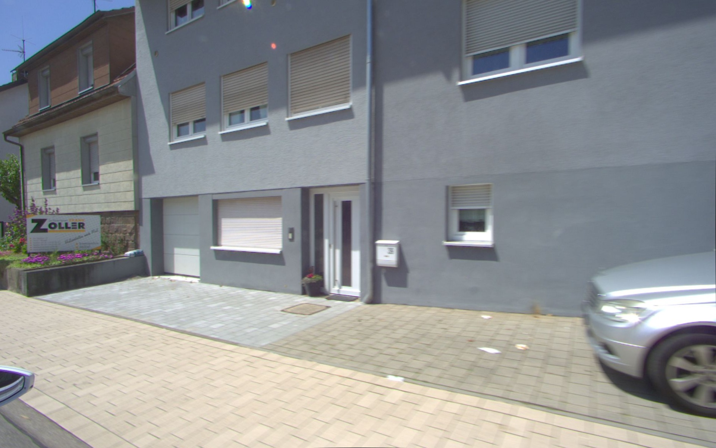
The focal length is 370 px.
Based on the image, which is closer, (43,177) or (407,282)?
(407,282)

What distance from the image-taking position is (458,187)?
5.72 metres

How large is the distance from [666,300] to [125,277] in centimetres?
1117

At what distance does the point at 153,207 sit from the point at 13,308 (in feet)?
13.4

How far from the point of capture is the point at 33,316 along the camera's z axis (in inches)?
242

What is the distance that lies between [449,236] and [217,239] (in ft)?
18.9

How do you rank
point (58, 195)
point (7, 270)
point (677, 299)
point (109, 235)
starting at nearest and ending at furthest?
point (677, 299)
point (7, 270)
point (109, 235)
point (58, 195)

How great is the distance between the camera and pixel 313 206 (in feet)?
24.6

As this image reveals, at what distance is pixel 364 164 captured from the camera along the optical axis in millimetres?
6463

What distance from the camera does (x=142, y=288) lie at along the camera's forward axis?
8.56 metres

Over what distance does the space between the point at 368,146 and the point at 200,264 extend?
19.7ft

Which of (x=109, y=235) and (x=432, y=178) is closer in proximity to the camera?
(x=432, y=178)

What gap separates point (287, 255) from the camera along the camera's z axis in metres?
7.52

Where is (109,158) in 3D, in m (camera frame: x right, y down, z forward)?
(-7.59, -2.12, 11.17)

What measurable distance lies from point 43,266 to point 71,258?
598 millimetres

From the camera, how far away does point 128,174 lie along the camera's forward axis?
418 inches

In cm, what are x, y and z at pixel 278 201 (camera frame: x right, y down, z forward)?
(-170, -59, 778)

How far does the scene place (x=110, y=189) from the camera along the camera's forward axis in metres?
11.3

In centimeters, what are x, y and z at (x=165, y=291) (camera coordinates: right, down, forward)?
(-425, 128, 808)

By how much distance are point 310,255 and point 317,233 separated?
1.58 ft

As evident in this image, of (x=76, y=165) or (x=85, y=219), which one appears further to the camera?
(x=76, y=165)

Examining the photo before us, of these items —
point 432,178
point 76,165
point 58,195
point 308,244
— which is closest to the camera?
point 432,178

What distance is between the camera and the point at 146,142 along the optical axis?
10.3 meters
